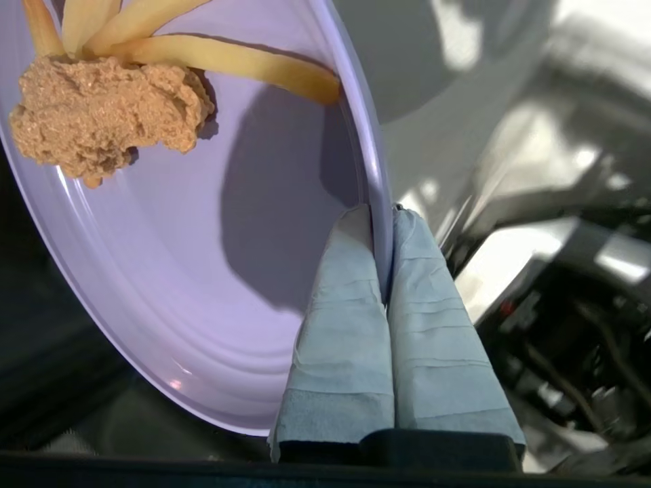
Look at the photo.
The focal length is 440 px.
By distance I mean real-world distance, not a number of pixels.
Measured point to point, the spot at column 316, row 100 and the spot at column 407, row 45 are 162 millimetres apart.
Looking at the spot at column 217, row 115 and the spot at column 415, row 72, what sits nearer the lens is the spot at column 217, row 115.
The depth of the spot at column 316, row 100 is 130 millimetres.
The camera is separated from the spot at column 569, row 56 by 226 millimetres.
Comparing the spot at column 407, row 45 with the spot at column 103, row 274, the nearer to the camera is the spot at column 103, row 274.
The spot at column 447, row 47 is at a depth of 253 millimetres.
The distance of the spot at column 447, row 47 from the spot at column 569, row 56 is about 66 millimetres.
